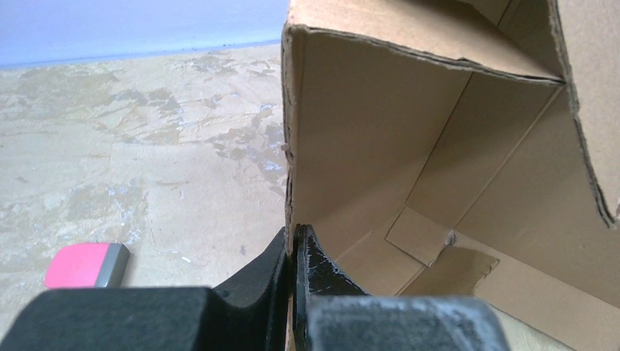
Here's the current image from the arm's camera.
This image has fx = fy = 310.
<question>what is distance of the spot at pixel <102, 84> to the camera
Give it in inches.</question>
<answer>16.2 in</answer>
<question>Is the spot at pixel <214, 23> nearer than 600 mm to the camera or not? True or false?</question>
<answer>True</answer>
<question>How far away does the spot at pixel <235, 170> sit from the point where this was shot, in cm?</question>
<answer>36.4 cm</answer>
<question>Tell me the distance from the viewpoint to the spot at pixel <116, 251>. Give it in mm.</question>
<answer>272 mm</answer>
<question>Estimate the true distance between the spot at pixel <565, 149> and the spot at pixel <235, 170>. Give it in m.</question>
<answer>0.314 m</answer>
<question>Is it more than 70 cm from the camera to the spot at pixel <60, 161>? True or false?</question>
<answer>False</answer>
